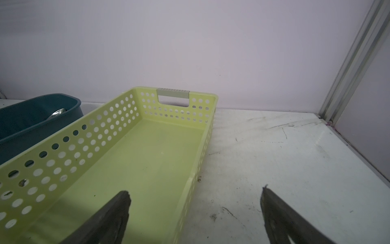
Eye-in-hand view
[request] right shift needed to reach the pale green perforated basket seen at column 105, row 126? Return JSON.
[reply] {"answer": false}
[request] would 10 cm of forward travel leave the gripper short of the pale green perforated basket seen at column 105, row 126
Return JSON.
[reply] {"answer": true}
